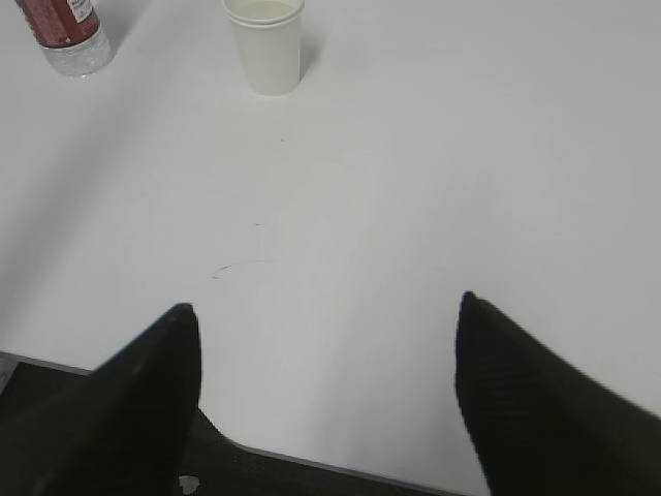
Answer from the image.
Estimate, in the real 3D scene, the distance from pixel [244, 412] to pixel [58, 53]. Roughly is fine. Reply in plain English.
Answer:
Roughly 15 inches in a straight line.
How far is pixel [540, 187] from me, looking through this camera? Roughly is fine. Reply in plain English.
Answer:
I'd say 17 inches.
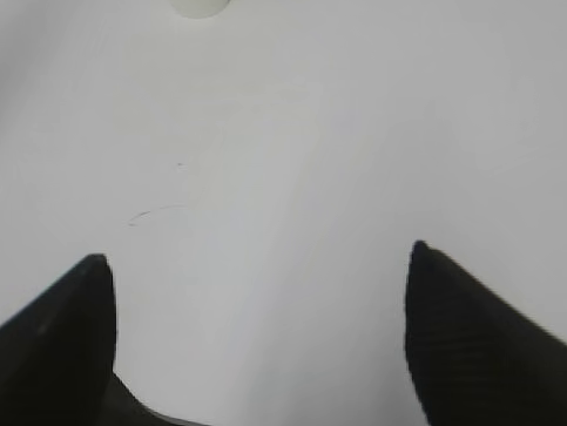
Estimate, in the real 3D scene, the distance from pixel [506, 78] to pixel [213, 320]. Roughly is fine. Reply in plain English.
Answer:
Roughly 12 inches in a straight line.
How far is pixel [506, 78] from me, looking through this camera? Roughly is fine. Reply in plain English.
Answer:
I'd say 18 inches.
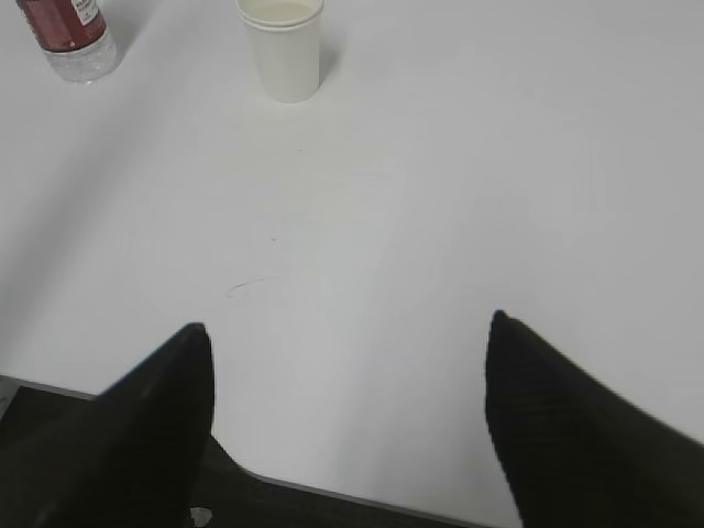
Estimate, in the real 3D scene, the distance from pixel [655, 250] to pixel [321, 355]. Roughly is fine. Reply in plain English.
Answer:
Roughly 10 inches in a straight line.
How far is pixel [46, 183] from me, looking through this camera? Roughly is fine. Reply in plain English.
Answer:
I'd say 17 inches.
